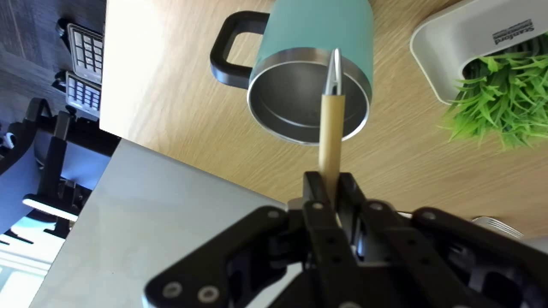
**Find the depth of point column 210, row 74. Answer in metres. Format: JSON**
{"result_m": 0.373}

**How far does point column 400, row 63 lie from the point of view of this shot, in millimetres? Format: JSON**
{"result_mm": 315}

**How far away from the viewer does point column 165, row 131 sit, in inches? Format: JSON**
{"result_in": 19.4}

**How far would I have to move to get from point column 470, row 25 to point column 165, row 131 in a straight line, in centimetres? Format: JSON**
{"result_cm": 41.2}

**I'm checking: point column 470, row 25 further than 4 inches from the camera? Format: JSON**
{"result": true}

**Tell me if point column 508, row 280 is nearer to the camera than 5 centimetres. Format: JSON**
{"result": false}

